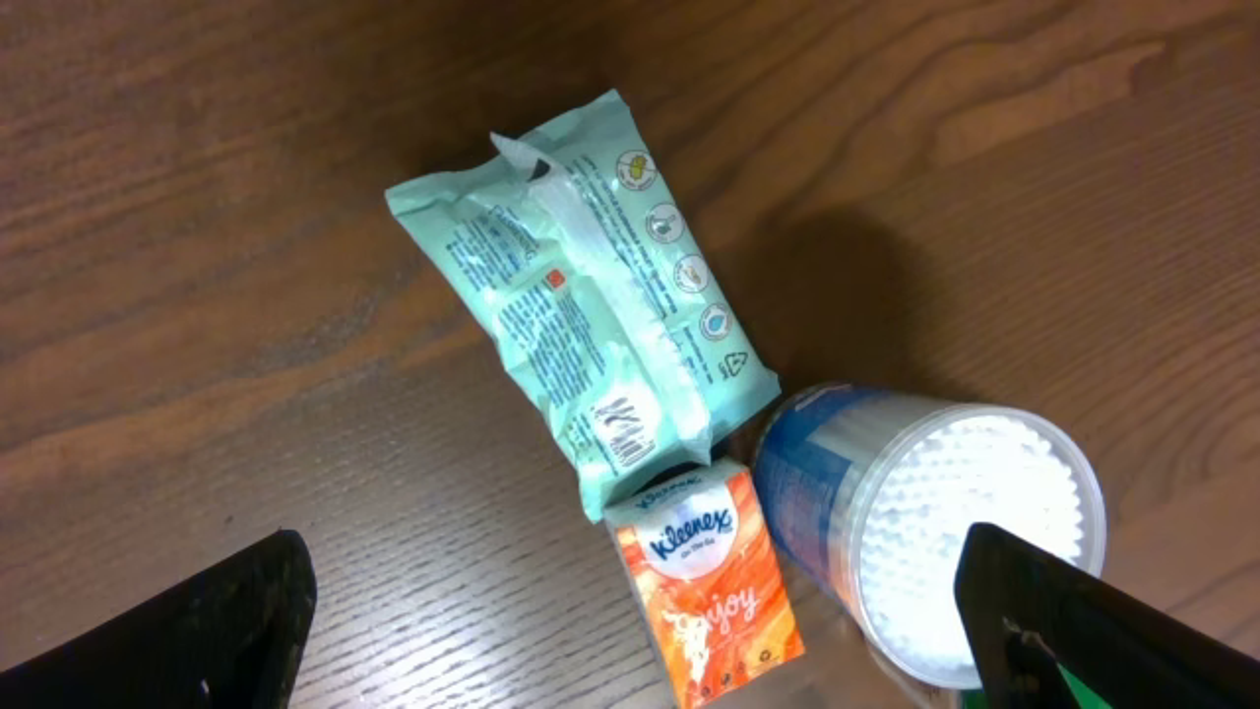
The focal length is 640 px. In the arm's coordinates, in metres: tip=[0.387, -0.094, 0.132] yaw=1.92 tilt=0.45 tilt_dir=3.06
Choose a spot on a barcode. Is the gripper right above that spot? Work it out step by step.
Barcode: pixel (623, 432)
Where the gripper would land: (552, 447)
Error right in the image ≈ 0.024 m
Error up in the image ≈ 0.005 m
Image right, in the arm's axes = (cos(yaw), sin(yaw)) = (cos(1.92), sin(1.92)) = (-0.342, 0.940)
Image up, in the arm's axes = (-sin(yaw), cos(yaw)) = (-0.940, -0.342)
Move = error right × image right + error up × image up = 0.024 × (-0.342, 0.940) + 0.005 × (-0.940, -0.342) = (-0.013, 0.021) m
Goal = tip + move = (0.387, -0.094) + (-0.013, 0.021) = (0.374, -0.073) m
Length of the move = √((-0.013)² + 0.021²) = 0.025 m
Lined up (within 0.02 m)? 0.025 ≥ 0.02, so no
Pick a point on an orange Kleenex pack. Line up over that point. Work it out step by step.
Orange Kleenex pack: pixel (690, 524)
Where the gripper would land: (552, 447)
Error right in the image ≈ 0.045 m
Error up in the image ≈ -0.025 m
Image right, in the arm's axes = (cos(yaw), sin(yaw)) = (cos(1.92), sin(1.92)) = (-0.342, 0.940)
Image up, in the arm's axes = (-sin(yaw), cos(yaw)) = (-0.940, -0.342)
Move = error right × image right + error up × image up = 0.045 × (-0.342, 0.940) + (-0.025) × (-0.940, -0.342) = (0.008, 0.051) m
Goal = tip + move = (0.387, -0.094) + (0.008, 0.051) = (0.395, -0.043) m
Length of the move = √(0.008² + 0.051²) = 0.052 m
Lined up already (within 0.02 m)? 0.052 ≥ 0.02, so no
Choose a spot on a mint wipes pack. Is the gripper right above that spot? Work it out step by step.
Mint wipes pack: pixel (548, 229)
Where the gripper would land: (552, 447)
Error right in the image ≈ -0.003 m
Error up in the image ≈ 0.070 m
Image right, in the arm's axes = (cos(yaw), sin(yaw)) = (cos(1.92), sin(1.92)) = (-0.342, 0.940)
Image up, in the arm's axes = (-sin(yaw), cos(yaw)) = (-0.940, -0.342)
Move = error right × image right + error up × image up = -0.003 × (-0.342, 0.940) + 0.070 × (-0.940, -0.342) = (-0.065, -0.027) m
Goal = tip + move = (0.387, -0.094) + (-0.065, -0.027) = (0.322, -0.121) m
Length of the move = √((-0.065)² + (-0.027)²) = 0.070 m
Lined up (within 0.02 m)? 0.070 ≥ 0.02, so no
